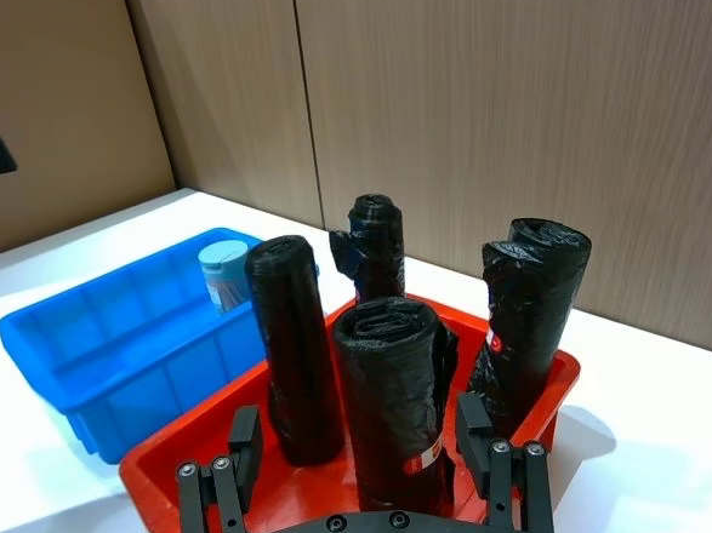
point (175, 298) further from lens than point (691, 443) Yes.
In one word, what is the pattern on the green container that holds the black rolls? Red
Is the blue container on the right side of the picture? No, the blue container is on the left side of the picture.
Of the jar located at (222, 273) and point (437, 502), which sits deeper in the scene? jar located at (222, 273)
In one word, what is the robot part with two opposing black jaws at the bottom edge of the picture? Gripper
